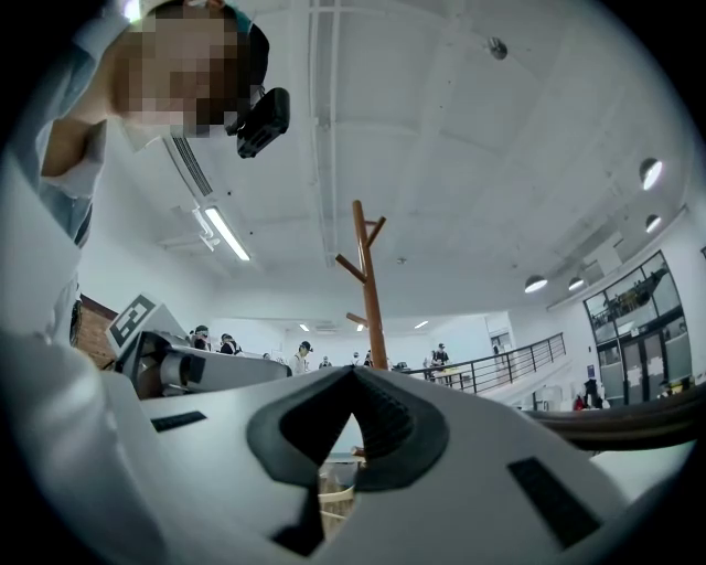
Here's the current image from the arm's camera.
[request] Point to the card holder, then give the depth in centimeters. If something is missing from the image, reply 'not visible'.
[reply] not visible
